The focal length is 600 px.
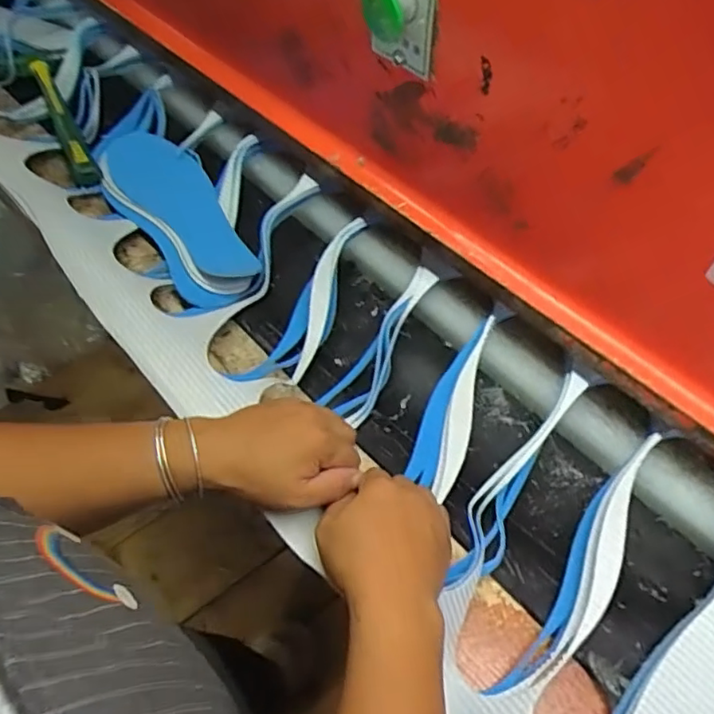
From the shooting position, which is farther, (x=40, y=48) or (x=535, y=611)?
(x=40, y=48)

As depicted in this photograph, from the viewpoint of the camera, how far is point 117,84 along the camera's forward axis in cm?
77.7

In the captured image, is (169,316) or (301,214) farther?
(301,214)

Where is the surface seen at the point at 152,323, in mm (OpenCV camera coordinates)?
(-186, -30, 548)

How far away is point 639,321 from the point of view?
60.0 cm

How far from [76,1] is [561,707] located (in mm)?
910

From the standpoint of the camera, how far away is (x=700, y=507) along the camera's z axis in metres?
0.485

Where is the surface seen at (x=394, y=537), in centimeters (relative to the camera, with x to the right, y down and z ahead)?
(2.4, 11.7, 39.0)

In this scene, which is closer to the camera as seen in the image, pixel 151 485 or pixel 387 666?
pixel 387 666

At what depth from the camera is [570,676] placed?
0.441 meters

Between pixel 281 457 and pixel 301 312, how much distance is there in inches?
7.81

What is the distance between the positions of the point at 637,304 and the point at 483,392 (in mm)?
177

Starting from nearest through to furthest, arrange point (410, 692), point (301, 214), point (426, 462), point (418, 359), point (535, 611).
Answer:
point (410, 692) < point (535, 611) < point (426, 462) < point (418, 359) < point (301, 214)

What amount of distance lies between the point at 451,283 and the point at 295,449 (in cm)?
26.9

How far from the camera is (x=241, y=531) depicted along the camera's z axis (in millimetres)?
1413

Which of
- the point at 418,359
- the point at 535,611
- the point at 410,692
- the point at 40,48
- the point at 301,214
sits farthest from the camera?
the point at 40,48

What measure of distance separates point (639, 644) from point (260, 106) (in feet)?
1.970

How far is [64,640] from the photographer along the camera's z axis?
0.257 m

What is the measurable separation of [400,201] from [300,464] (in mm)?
275

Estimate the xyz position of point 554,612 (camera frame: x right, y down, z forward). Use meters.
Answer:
(0.148, 0.192, 0.453)

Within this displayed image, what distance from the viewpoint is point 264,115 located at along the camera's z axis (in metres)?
0.639

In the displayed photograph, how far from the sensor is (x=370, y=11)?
0.424 metres

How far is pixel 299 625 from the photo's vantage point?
1234 millimetres
